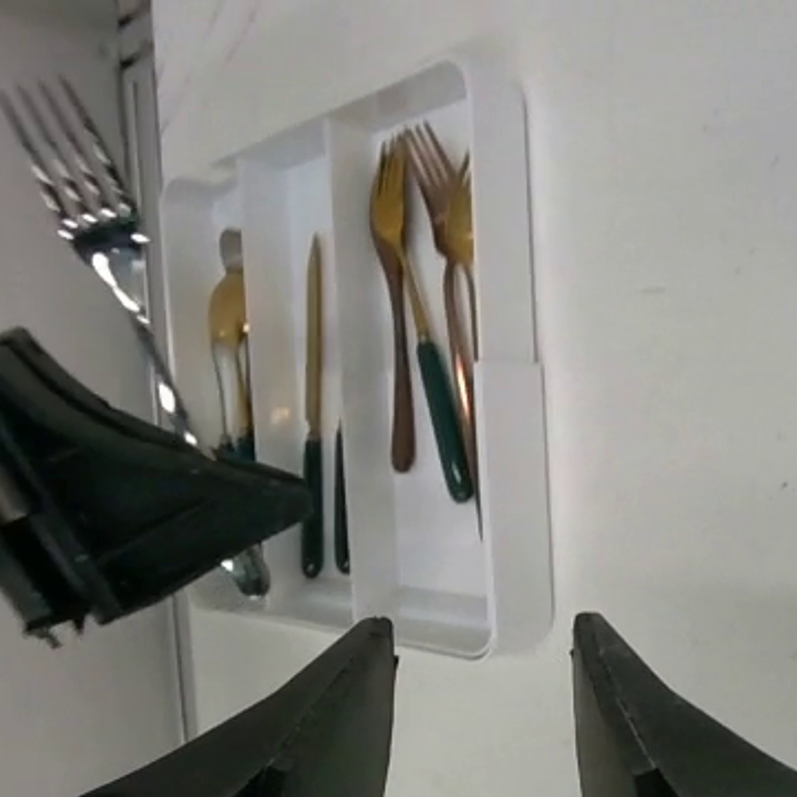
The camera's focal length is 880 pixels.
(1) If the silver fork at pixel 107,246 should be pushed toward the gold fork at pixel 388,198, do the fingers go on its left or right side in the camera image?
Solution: Left
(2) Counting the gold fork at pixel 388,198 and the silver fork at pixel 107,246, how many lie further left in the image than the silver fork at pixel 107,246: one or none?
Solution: None
